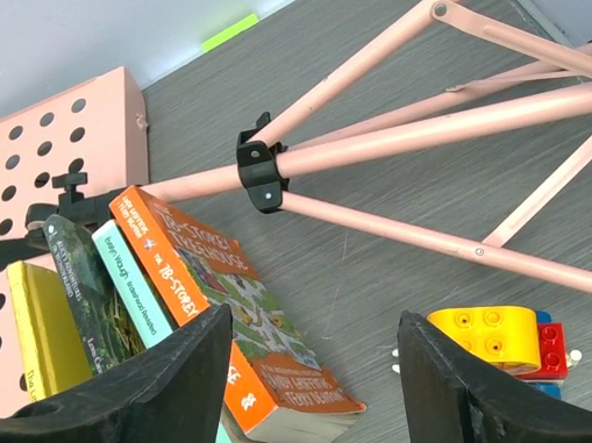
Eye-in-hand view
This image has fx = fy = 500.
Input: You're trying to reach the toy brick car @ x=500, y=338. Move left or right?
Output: right
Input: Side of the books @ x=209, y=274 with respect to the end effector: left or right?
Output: left
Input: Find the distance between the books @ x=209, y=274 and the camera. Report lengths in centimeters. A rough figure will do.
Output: 33
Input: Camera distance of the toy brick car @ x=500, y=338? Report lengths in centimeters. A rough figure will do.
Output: 28
